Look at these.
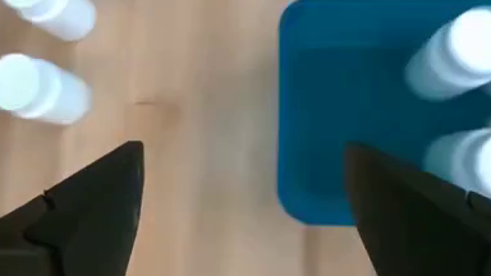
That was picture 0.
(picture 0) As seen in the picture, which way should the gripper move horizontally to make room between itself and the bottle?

left

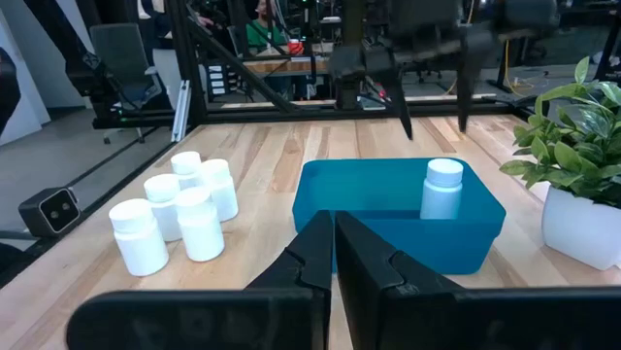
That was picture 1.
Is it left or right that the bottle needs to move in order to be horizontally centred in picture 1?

left

